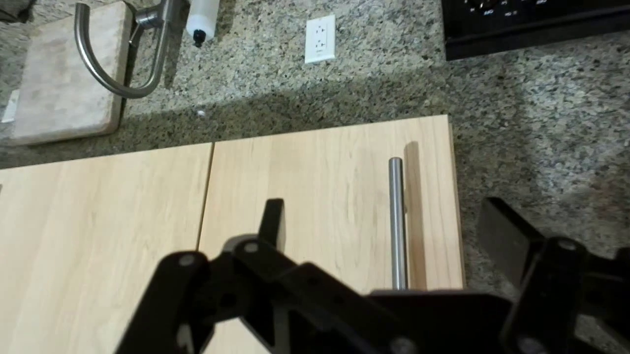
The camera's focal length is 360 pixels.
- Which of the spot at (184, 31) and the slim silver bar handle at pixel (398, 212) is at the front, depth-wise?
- The slim silver bar handle at pixel (398, 212)
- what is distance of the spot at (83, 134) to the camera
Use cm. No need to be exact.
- 96 cm
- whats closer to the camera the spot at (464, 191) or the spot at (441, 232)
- The spot at (441, 232)
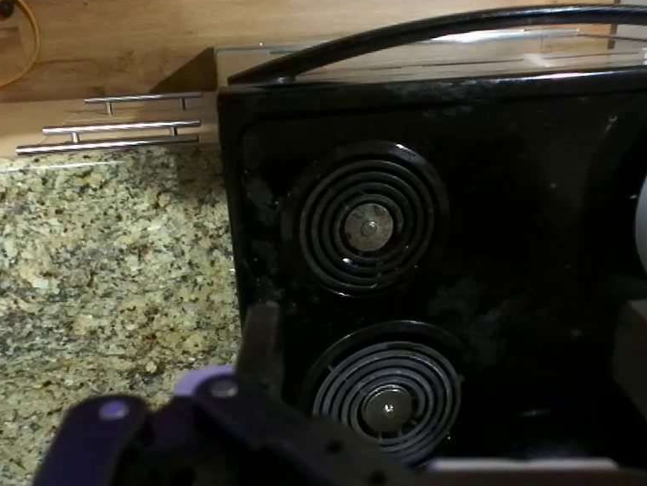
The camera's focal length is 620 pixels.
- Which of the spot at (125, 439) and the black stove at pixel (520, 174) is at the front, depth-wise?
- The spot at (125, 439)
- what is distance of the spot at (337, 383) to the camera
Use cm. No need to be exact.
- 75 cm
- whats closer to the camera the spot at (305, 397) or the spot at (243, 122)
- The spot at (243, 122)
